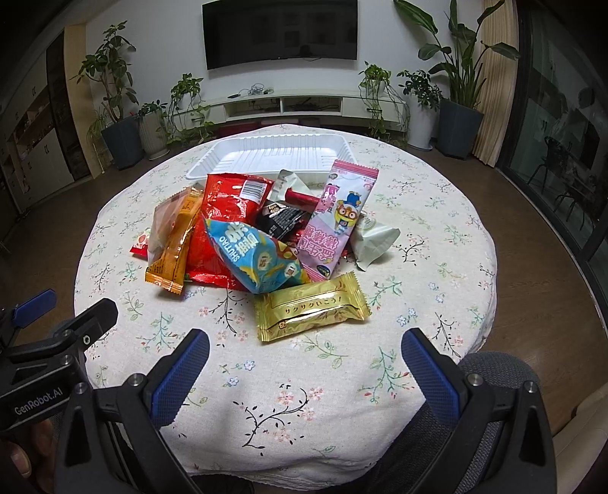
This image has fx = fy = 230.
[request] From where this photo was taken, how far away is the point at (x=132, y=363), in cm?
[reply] Somewhere near 15.0 centimeters.
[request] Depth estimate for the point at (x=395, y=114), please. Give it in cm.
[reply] Estimated at 152.7 centimeters.
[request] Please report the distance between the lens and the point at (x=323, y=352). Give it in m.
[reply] The camera is 0.164 meters from the point at (x=323, y=352).
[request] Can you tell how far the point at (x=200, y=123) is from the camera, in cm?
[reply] It's 156.9 centimeters away.
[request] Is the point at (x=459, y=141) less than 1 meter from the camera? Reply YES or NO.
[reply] NO
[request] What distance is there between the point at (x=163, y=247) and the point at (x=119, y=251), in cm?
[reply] Somewhere around 13.7 centimeters.
